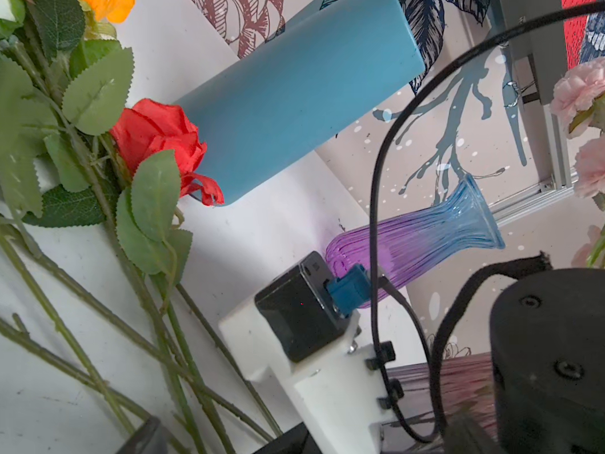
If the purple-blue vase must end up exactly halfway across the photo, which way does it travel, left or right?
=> Left.
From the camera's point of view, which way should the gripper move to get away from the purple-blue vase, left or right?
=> Left.
